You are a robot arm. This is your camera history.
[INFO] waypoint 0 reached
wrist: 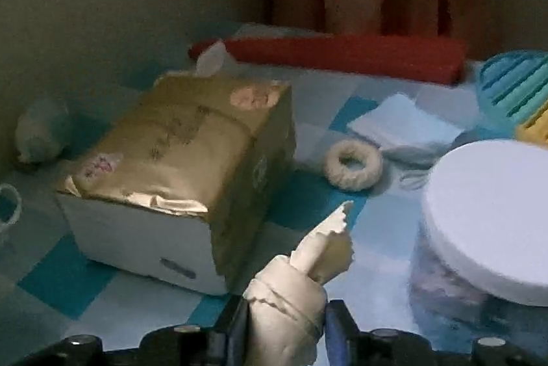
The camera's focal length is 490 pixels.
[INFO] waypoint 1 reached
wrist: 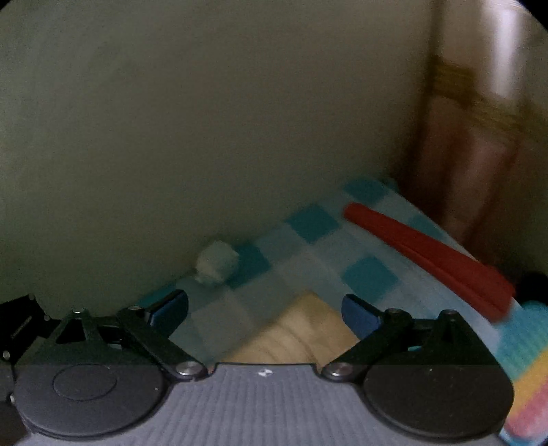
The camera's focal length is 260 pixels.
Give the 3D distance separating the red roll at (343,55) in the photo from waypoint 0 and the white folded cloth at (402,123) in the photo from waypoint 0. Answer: 5.7 inches
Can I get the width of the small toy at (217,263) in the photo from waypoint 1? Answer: 2.2 inches
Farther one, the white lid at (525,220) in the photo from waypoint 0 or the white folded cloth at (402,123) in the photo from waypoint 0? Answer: The white folded cloth
